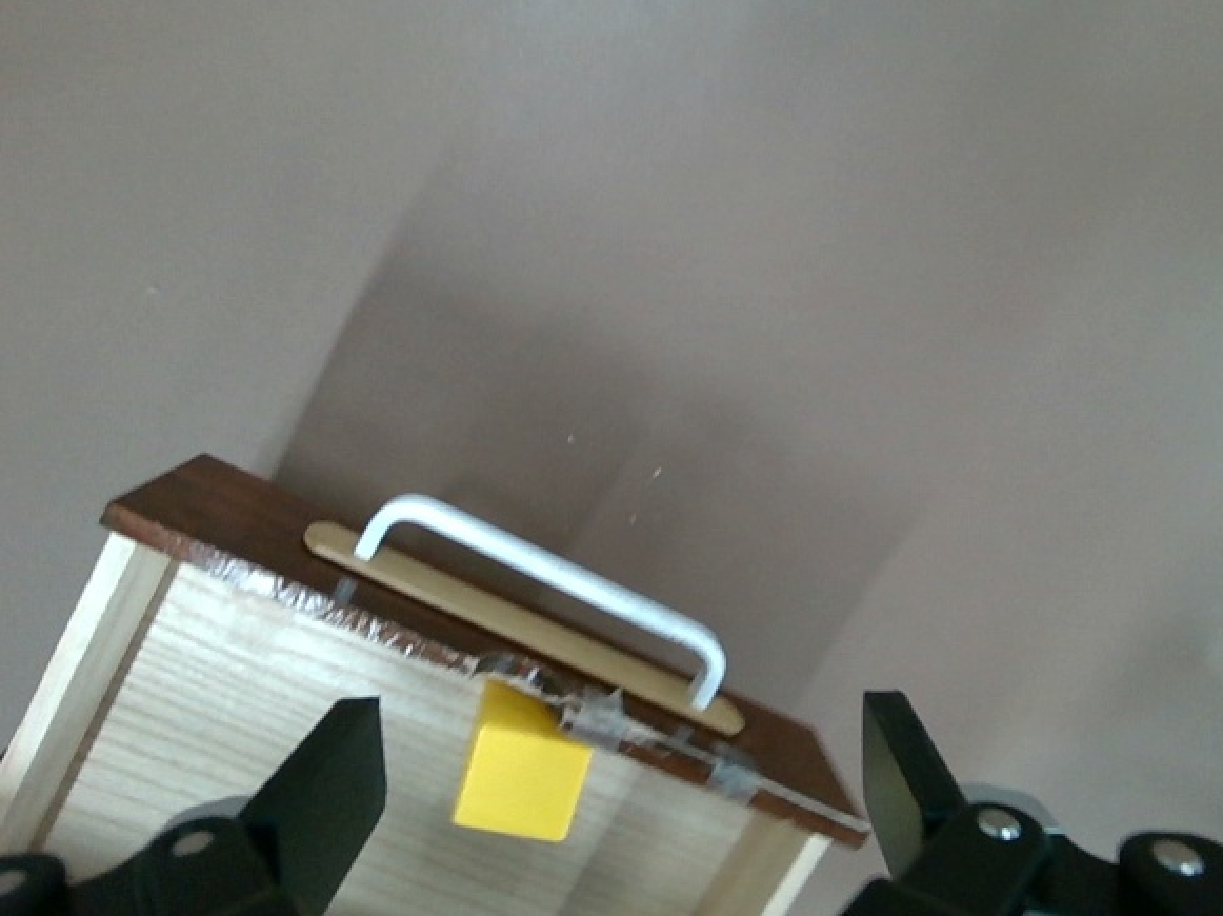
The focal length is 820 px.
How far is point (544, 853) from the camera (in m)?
0.397
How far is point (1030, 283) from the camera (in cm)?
47.7
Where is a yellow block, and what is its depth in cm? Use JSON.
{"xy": [527, 769], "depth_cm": 33.2}
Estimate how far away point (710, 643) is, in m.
0.354
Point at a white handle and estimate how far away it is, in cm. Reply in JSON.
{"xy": [447, 521], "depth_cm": 32.9}
